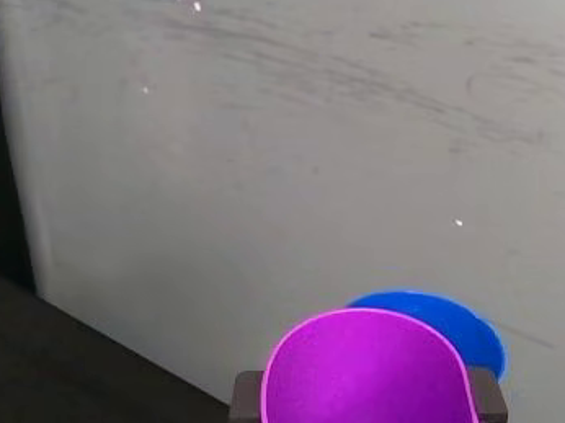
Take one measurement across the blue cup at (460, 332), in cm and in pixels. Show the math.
True size ≈ 5.4 cm
Edges: (379, 292), (506, 355)
Apparent size = √((506 - 379)² + (355 - 292)²) = 142 px
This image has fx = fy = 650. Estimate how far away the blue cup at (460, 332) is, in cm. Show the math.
Distance = focal length · true size / apparent size = 650 · 5.4 / 142 = 24.7 cm
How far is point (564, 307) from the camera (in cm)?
56.2
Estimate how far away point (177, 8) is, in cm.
69.2
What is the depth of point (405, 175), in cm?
60.5
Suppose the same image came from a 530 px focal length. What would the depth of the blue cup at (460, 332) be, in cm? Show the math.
Distance = focal length · true size / apparent size = 530 · 5.4 / 142 = 20.2 cm
